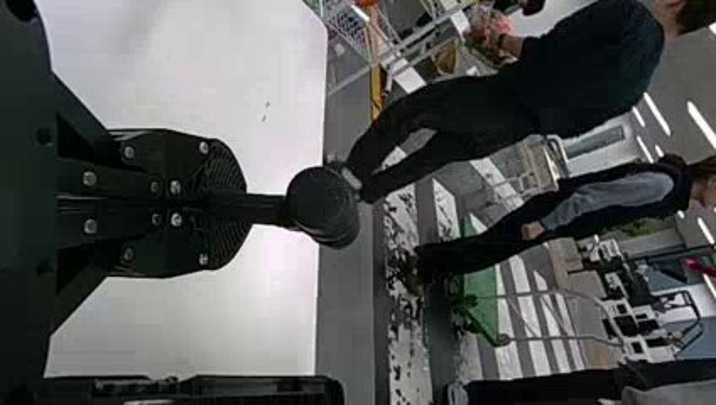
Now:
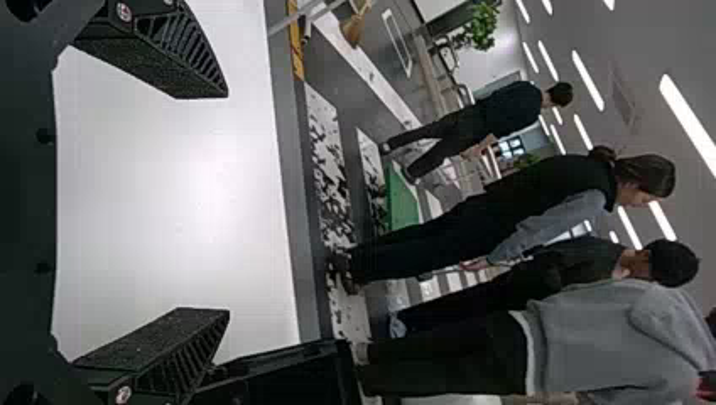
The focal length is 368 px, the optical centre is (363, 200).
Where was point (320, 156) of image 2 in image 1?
[391, 203]
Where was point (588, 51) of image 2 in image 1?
[709, 102]
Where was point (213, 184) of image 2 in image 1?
hidden
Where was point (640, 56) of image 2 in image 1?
out of view
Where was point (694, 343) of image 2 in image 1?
out of view
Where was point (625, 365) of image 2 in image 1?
out of view
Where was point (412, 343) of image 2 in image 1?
out of view
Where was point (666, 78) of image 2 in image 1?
out of view
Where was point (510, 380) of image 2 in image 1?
out of view
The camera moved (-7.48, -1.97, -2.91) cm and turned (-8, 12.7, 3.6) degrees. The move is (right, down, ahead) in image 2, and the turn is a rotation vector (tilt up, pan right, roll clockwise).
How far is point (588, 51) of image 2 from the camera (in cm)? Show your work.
Match in image 1: (709, 102)
Lens distortion: small
Corrected for the turn = (709, 102) rotated by (8, -12.7, -3.6) degrees = (585, 48)
Parallax in x = 585 - 588 = -3 px, too small to triangulate
Estimated depth ≈ 532.6 cm
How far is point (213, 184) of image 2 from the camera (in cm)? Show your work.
Match in image 1: hidden, so can't triangulate
Estimated depth ≈ 50.2 cm
